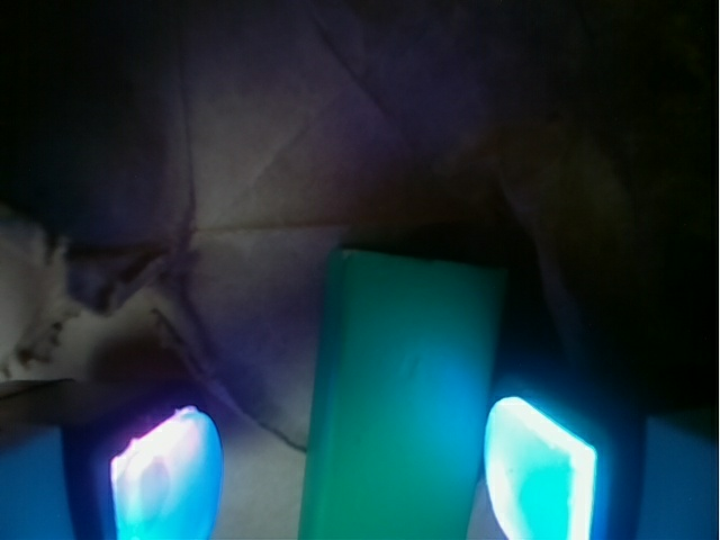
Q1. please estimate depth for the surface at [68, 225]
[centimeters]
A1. 6.7 cm

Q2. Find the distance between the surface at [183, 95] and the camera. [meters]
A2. 0.066 m

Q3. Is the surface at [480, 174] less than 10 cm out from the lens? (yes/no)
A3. yes

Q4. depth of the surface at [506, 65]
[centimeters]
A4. 7.4 cm

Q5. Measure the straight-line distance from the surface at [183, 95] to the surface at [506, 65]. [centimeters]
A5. 6.4 cm

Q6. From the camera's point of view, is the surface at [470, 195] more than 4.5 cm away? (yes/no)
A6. yes

